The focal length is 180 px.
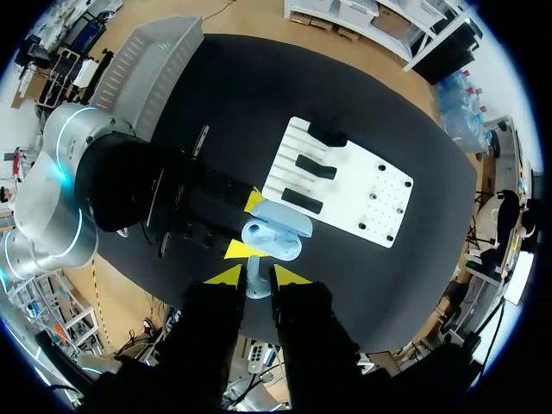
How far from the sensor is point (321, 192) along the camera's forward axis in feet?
1.021

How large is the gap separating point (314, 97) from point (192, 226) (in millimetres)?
314

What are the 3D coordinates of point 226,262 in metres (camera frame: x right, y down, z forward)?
(-0.075, 0.119, 0.335)

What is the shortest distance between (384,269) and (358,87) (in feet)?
1.319

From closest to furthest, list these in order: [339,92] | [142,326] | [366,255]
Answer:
[339,92] < [366,255] < [142,326]

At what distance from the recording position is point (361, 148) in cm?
30.0

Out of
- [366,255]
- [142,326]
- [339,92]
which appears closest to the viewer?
[339,92]

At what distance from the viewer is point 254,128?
0.313 metres

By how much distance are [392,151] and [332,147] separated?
150 millimetres

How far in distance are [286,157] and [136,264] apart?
42.2cm

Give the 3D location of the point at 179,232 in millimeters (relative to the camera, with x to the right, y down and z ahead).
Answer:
(-76, 28, 150)

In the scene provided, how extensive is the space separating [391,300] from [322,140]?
420mm

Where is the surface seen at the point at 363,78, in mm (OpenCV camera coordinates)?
(219, -274, 292)

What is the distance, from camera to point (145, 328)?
3.609 ft

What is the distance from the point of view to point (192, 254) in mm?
337

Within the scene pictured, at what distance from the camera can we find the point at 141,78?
31.3 cm

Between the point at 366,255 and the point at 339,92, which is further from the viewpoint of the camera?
the point at 366,255

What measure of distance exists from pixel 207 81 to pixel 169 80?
8.5 centimetres

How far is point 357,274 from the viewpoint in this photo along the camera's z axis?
328mm

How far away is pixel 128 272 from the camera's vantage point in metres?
0.352

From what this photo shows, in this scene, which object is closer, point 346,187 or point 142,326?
point 346,187

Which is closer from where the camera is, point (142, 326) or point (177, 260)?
point (177, 260)

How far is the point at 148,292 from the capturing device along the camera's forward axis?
354mm
